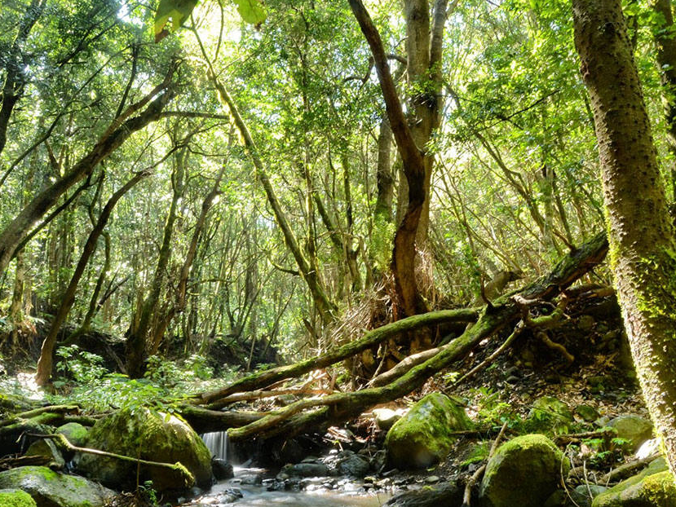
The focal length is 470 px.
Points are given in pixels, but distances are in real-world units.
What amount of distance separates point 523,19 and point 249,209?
45.5 ft

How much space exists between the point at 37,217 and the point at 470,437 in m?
9.65

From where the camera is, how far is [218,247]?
85.3ft

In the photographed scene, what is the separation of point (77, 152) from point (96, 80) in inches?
259

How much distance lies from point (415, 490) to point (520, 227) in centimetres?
1135

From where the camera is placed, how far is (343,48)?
33.9 feet

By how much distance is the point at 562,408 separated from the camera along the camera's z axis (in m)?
5.75

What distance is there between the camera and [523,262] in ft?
47.0

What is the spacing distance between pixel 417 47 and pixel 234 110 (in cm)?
446

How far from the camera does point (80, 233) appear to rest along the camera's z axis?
2071 cm

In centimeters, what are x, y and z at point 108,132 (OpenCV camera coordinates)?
(-522, -275, 1054)

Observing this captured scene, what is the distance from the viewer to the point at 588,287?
7.20m

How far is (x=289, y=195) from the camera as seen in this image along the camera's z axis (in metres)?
18.1

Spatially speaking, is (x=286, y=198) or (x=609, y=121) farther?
(x=286, y=198)

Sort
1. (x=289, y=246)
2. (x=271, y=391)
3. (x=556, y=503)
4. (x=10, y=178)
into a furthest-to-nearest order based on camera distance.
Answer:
(x=10, y=178), (x=289, y=246), (x=271, y=391), (x=556, y=503)

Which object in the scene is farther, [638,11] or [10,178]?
[10,178]

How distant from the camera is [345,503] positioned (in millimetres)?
5475

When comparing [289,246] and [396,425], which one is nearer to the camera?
[396,425]

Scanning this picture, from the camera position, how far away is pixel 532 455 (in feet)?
13.6

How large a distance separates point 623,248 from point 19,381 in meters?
12.0

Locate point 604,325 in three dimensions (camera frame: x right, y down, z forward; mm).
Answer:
(3985, 1083, 7176)

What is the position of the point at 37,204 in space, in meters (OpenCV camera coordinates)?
(-6.53, -1.07, 9.99)

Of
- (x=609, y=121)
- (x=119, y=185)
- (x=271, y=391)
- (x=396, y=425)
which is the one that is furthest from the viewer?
(x=119, y=185)
